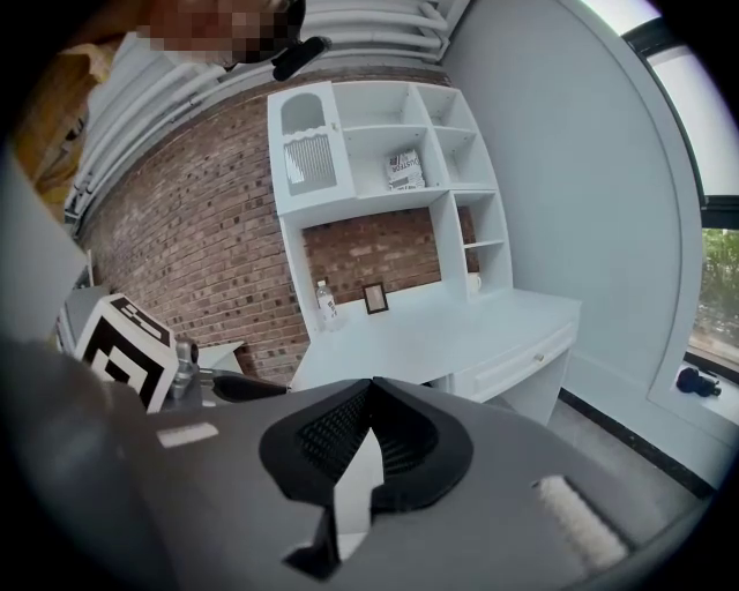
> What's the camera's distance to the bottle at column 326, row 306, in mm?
Its depth is about 719 mm.
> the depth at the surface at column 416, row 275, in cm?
Roughly 99.7 cm from the viewpoint.
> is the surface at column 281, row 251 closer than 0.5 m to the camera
no
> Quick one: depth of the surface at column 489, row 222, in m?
About 0.771 m from the camera.
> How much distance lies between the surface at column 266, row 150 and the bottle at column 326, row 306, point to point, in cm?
100.9 cm or so.
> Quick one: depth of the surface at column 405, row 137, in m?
The camera is 0.655 m from the surface at column 405, row 137.
